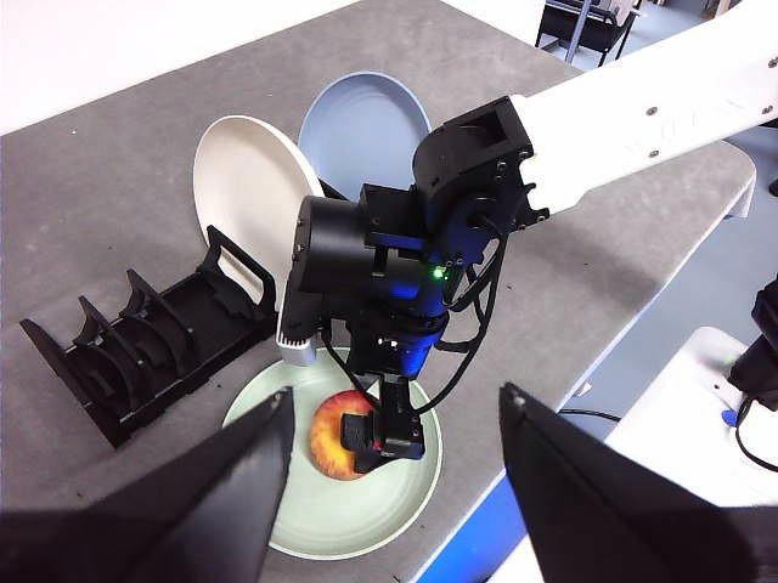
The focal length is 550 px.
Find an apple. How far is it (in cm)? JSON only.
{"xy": [331, 439], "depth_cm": 46.5}
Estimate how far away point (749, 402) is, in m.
0.571
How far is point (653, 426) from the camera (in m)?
0.562
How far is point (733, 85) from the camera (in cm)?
28.9
